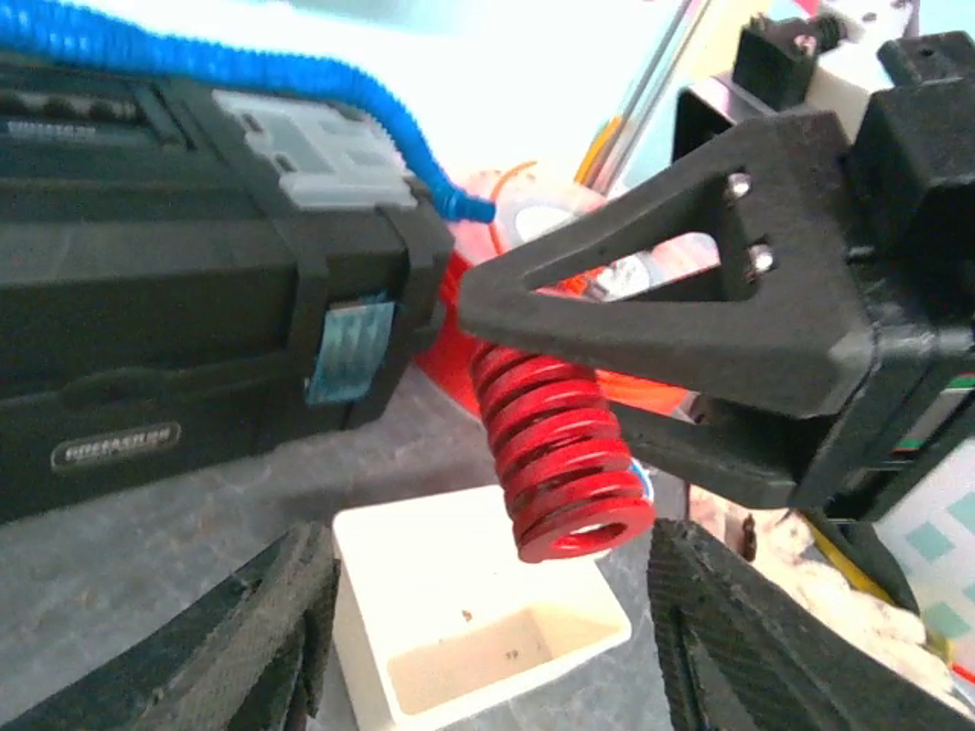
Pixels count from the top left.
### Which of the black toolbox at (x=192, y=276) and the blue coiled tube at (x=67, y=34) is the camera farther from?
blue coiled tube

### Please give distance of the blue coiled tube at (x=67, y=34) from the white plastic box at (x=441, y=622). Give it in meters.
0.388

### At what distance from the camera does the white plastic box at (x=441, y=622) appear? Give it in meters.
0.362

